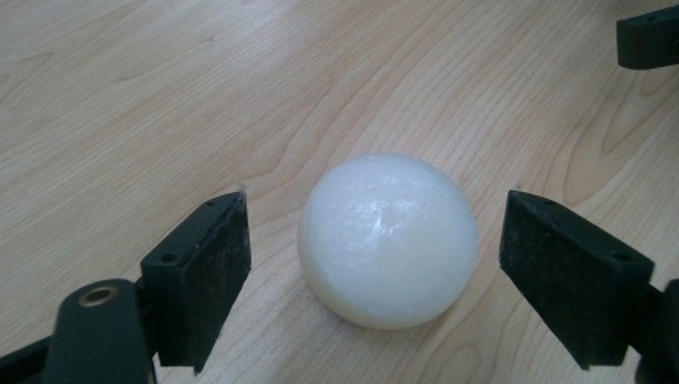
### would the white soap bar be more than 2.6 cm across
(1) No
(2) Yes
(2) Yes

